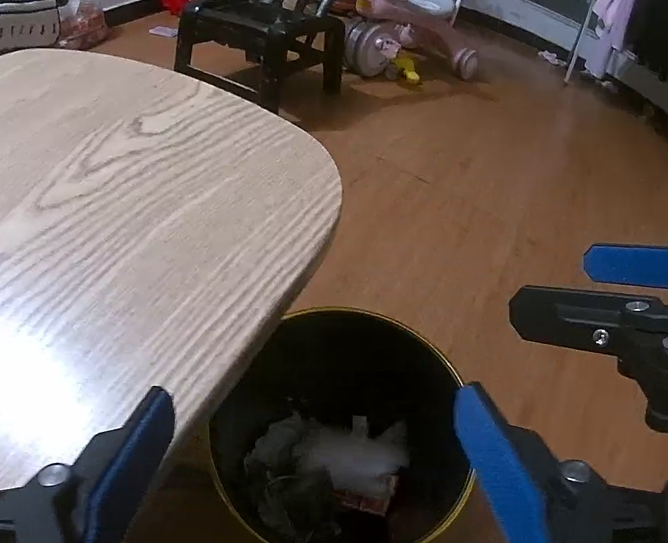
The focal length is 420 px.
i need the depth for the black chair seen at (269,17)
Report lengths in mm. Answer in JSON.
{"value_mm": 995}
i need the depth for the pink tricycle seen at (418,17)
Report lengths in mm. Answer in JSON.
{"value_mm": 1331}
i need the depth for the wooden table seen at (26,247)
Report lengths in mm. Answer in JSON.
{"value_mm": 173}
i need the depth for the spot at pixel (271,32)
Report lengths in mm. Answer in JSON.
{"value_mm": 911}
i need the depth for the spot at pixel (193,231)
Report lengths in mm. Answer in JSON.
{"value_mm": 198}
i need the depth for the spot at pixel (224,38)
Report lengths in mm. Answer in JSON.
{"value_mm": 1002}
